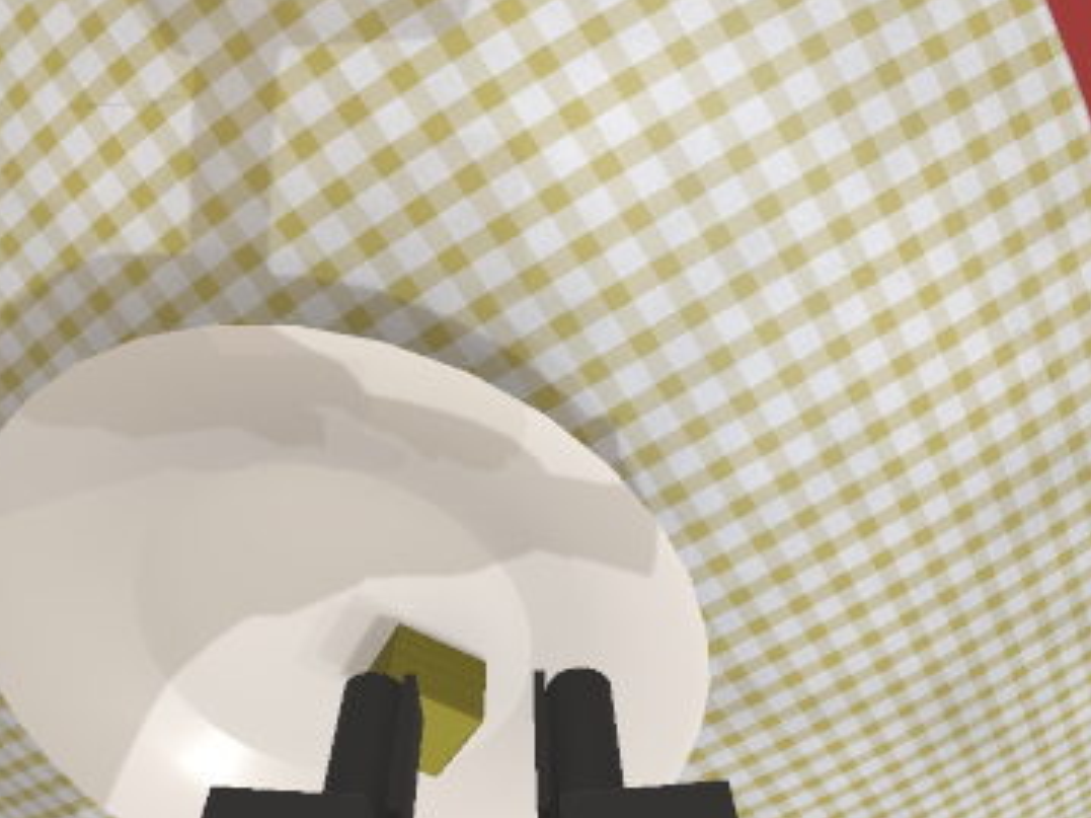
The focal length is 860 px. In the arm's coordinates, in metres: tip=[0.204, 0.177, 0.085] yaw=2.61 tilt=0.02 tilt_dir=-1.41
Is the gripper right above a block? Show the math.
Block: at (442, 691)
Where the gripper would land: (489, 520)
Gap right in the picture ≈ -0.011 m
Gap up in the picture ≈ -0.033 m
Picture right, in the arm's axes = (cos(yaw), sin(yaw)) = (cos(2.61), sin(2.61)) = (-0.862, 0.507)
Picture up, in the arm's axes = (-sin(yaw), cos(yaw)) = (-0.507, -0.862)
Move = gap right × picture right + gap up × picture up = -0.011 × (-0.862, 0.507) + (-0.033) × (-0.507, -0.862) = (0.026, 0.023) m
Goal = tip + move = (0.204, 0.177) + (0.026, 0.023) = (0.230, 0.200) m
Length of the move = √(0.026² + 0.023²) = 0.035 m
Lined up (within 0.02 m)? 0.035 ≥ 0.02, so no
